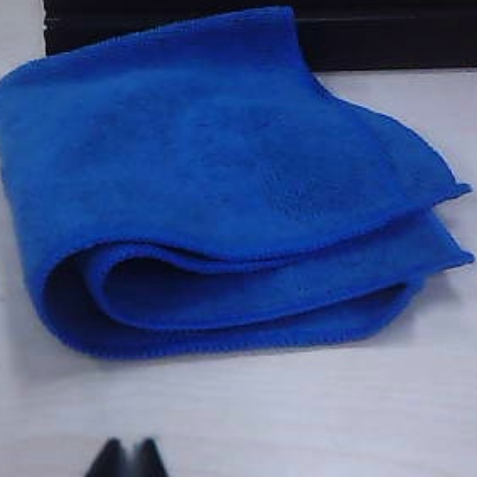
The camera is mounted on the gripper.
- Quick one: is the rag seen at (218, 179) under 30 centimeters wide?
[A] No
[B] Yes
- B
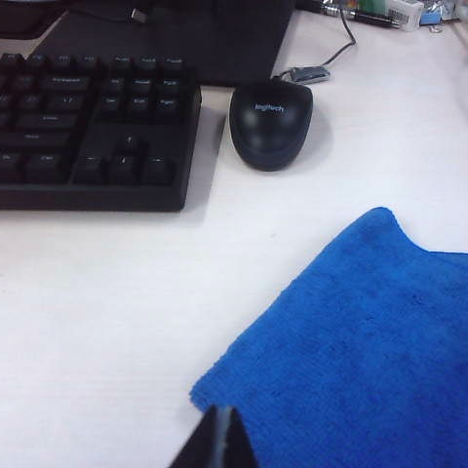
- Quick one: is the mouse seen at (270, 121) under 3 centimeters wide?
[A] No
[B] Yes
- A
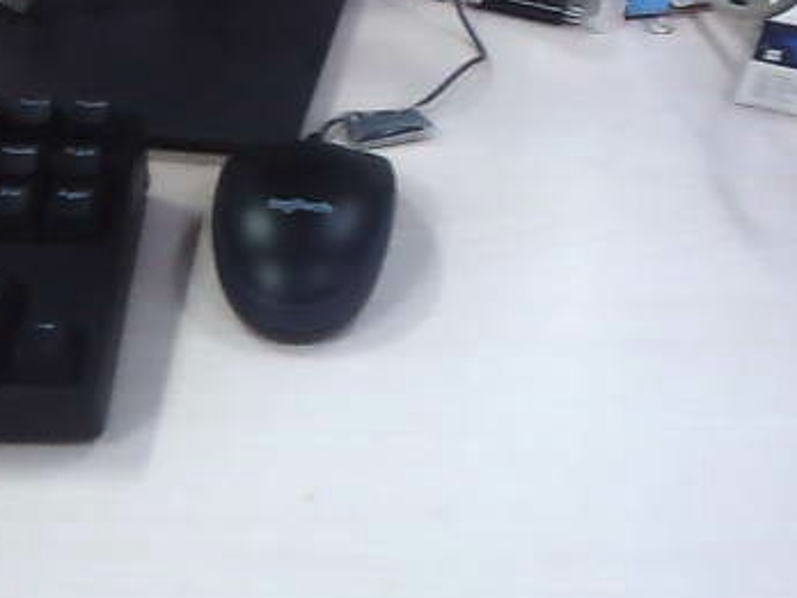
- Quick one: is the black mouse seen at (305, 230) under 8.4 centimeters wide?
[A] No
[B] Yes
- B
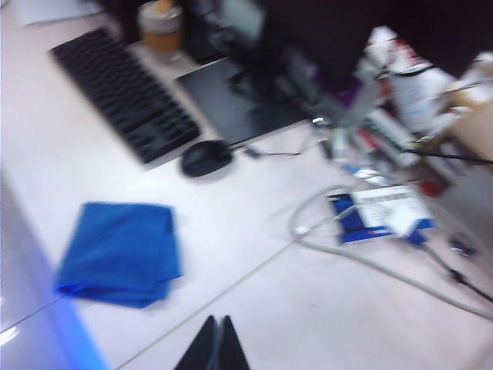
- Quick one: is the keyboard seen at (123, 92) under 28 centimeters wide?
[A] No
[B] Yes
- B
